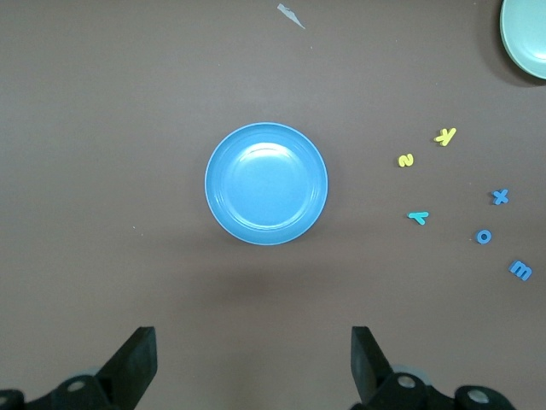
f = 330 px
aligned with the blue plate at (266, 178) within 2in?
No.

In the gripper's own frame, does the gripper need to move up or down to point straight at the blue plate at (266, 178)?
Up.

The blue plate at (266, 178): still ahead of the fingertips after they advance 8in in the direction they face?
Yes.

